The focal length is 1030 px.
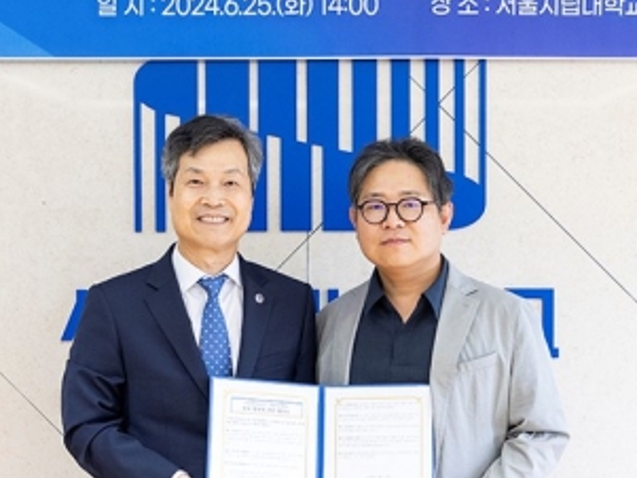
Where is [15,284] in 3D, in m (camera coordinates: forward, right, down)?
(2.56, -0.75, 0.11)

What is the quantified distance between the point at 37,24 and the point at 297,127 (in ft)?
2.22

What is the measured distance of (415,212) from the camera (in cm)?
190

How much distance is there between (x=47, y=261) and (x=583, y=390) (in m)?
1.36

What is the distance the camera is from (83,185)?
8.37ft

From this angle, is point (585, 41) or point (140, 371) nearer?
point (140, 371)

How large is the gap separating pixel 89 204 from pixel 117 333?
0.74 metres

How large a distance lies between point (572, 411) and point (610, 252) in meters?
0.40

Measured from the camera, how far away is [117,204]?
2.55m

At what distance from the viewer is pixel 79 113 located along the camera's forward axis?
2546 millimetres

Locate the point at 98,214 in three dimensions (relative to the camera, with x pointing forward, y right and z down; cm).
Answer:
(255, -54, -6)

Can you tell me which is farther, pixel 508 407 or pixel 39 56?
pixel 39 56

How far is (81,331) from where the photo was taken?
192 cm

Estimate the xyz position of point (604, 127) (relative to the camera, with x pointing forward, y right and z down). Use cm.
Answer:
(253, 70, -27)

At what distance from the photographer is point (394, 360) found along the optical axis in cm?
192

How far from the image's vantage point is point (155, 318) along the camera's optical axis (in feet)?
6.19

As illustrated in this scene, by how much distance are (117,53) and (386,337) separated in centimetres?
104

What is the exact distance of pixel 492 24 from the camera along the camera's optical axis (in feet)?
8.17

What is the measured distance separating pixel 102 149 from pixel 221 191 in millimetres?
734

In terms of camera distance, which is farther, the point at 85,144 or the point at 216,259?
the point at 85,144

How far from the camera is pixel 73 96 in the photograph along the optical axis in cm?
254
